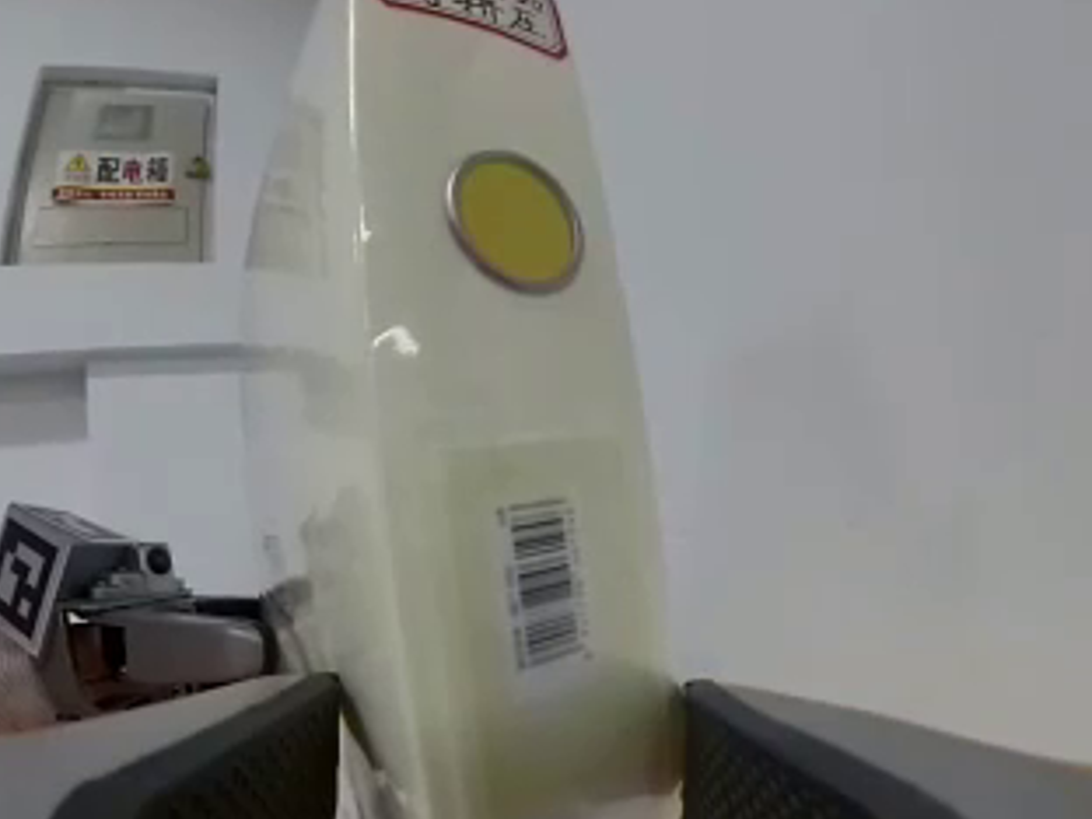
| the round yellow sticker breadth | 1 in. |
